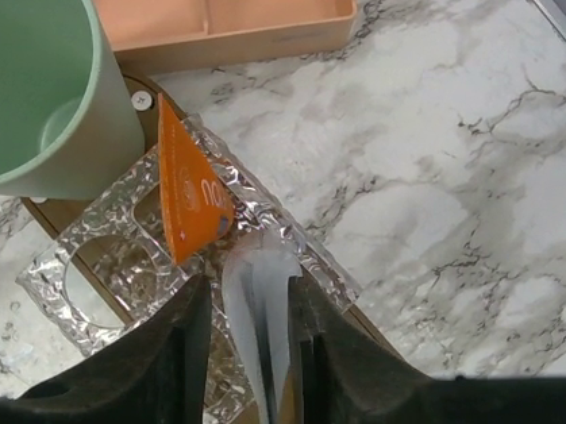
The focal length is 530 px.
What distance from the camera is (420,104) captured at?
0.331 metres

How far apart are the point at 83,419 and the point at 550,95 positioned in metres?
0.354

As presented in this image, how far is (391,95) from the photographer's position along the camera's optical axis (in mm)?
331

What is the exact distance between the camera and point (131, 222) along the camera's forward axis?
210mm

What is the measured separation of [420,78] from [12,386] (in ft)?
1.007

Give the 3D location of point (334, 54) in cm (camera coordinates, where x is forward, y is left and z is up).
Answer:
(33.3, -3.2, 9.8)

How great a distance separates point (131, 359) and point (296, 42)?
0.257 m

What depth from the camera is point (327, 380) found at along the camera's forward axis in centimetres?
7.7

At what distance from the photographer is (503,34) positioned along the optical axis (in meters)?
0.339

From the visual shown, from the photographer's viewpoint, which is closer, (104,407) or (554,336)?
(104,407)

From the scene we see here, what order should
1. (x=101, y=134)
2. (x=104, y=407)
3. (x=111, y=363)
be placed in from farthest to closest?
(x=101, y=134), (x=111, y=363), (x=104, y=407)

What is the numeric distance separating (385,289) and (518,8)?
7.81 inches

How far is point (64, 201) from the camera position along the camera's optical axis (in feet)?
0.949

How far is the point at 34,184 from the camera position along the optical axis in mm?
183

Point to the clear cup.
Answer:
[110, 262]

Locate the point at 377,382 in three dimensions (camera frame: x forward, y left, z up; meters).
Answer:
(0.075, -0.013, -0.024)

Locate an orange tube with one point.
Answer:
(188, 199)

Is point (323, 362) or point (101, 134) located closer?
point (323, 362)

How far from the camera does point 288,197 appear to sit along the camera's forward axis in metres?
0.321

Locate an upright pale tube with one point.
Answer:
[261,347]
